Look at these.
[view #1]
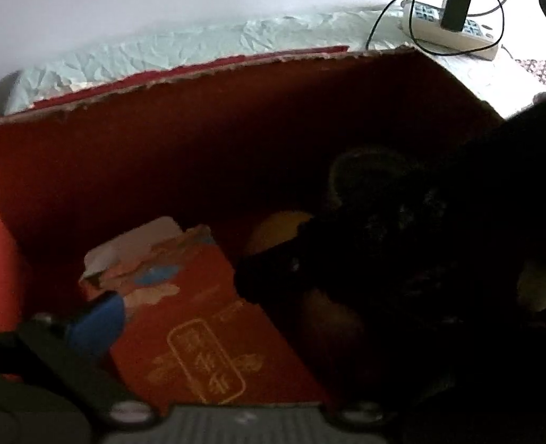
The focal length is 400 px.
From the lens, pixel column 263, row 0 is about 20.9 in away.
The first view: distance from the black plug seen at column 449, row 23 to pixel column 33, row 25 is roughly 23.6 in
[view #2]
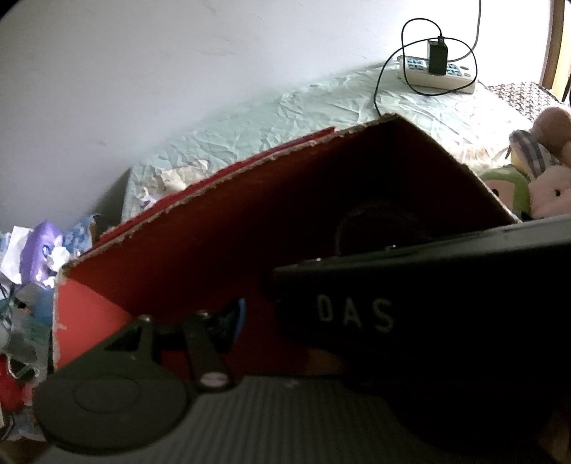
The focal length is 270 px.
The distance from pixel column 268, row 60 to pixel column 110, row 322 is 19.1 in.
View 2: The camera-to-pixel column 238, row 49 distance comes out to 15.1 in.
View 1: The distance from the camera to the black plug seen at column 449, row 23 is 19.5 in.
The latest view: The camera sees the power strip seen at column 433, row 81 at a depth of 15.6 in.
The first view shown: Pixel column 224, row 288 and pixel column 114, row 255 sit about 2.7 in from each other.
